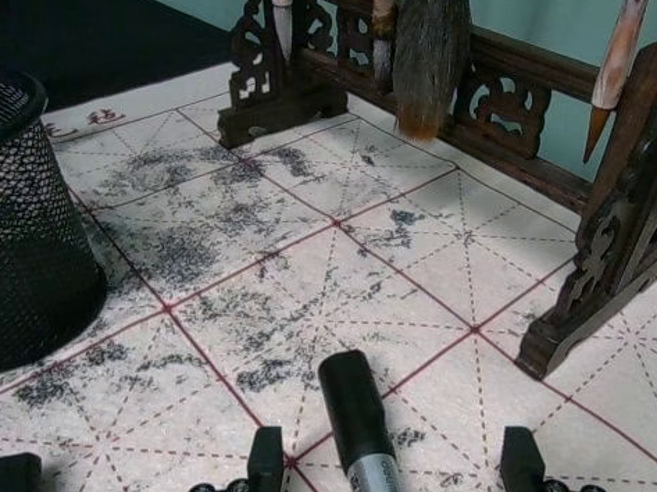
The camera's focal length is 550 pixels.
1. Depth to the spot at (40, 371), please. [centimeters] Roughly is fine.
24 cm.
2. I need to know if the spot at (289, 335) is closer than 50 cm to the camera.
Yes.
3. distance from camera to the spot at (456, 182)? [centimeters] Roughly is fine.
34 cm.
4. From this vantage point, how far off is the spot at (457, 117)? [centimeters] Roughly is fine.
27 cm.
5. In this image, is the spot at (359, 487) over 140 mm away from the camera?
Yes.
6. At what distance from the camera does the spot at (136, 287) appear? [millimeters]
275 mm.
